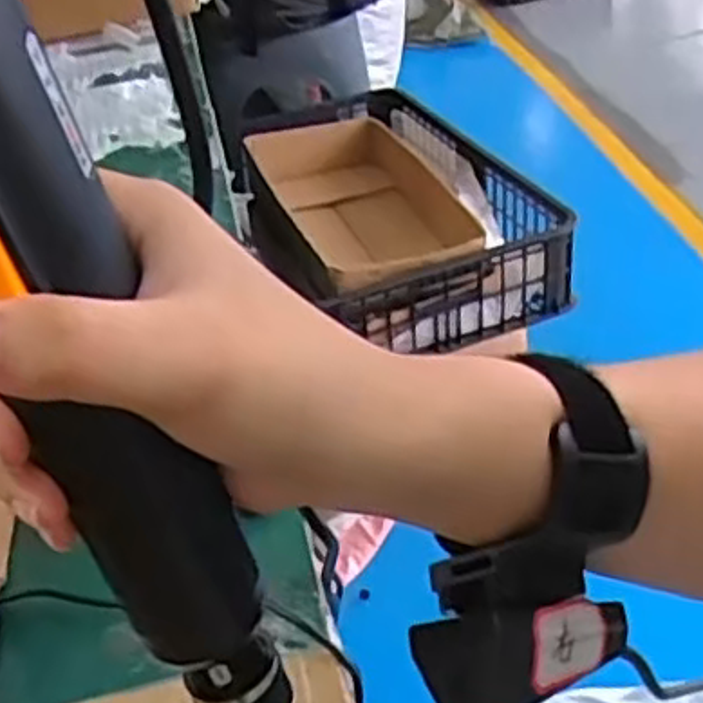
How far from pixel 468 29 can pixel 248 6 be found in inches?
46.68

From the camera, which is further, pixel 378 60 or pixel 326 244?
pixel 378 60

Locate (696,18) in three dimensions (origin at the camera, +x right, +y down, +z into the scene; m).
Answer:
(0.888, -0.856, 2.659)

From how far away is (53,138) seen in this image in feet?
0.697

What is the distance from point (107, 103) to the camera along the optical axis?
0.894 meters

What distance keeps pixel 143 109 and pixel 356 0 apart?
91.5 centimetres

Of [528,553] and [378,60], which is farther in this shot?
[378,60]

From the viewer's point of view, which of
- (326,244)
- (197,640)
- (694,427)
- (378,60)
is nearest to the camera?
(197,640)

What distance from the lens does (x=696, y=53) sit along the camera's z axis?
2.533 metres

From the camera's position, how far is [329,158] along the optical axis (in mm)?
1523

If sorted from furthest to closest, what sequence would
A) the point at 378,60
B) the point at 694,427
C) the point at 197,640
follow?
the point at 378,60 > the point at 694,427 > the point at 197,640

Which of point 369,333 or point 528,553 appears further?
point 369,333

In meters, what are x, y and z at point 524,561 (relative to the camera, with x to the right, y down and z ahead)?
(0.048, 0.058, 0.286)

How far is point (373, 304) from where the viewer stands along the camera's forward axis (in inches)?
48.45

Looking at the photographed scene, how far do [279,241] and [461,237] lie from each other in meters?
0.246

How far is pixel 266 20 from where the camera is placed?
5.524 ft

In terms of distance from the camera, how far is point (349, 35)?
1784 millimetres

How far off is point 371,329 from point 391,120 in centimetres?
49.5

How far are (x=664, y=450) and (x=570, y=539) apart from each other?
40mm

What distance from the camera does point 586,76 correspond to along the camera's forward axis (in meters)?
2.487

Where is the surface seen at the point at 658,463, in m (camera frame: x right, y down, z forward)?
(0.089, 0.032, 0.299)

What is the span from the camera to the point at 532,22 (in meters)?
2.789

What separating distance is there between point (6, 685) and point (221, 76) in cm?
143.4
